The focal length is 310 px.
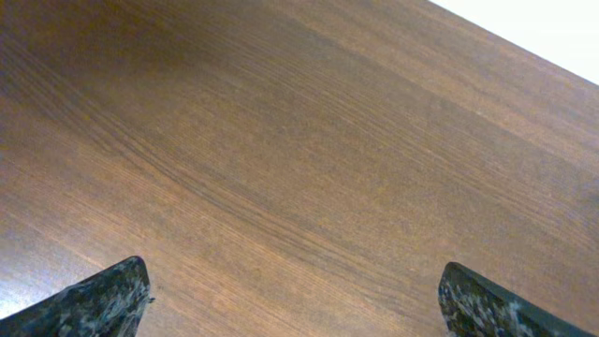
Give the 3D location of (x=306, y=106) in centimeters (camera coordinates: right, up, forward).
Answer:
(0.7, 7.9, 38.2)

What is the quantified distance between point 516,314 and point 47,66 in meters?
0.480

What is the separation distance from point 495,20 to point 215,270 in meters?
0.506

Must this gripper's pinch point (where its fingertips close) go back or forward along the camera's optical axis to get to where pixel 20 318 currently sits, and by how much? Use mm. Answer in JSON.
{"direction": "back", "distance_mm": 37}

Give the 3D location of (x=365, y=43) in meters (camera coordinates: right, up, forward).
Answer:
(0.090, 0.175, 0.422)

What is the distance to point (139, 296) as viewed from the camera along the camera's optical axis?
0.088 metres

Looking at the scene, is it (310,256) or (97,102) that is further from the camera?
(97,102)

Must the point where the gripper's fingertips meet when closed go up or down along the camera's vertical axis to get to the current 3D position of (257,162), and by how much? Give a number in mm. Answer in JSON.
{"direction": "up", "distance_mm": 42}

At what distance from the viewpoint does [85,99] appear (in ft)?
1.153

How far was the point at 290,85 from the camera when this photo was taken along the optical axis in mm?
388

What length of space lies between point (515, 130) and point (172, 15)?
1.588 feet

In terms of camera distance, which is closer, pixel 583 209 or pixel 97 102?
pixel 97 102

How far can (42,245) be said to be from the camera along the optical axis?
0.301 m

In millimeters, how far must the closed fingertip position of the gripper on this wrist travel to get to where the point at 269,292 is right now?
240

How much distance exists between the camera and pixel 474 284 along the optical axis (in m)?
0.079

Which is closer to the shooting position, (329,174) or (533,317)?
(533,317)

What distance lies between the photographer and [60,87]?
353 mm

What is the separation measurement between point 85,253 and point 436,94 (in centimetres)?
45.5

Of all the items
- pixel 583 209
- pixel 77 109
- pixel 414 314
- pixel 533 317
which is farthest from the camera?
pixel 583 209

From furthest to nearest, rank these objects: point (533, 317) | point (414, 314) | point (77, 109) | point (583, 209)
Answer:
point (583, 209) > point (77, 109) > point (414, 314) > point (533, 317)

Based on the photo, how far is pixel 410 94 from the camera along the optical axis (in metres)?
0.405

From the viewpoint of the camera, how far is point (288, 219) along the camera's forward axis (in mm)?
338

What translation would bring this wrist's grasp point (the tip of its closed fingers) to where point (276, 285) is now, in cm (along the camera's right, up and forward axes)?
(-2.4, -8.8, 22.1)

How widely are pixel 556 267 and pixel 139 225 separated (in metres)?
0.478

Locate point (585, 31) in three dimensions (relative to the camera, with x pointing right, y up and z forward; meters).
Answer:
(0.373, 0.181, 0.395)

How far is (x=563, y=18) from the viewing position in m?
0.394

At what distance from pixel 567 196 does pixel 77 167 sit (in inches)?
23.25
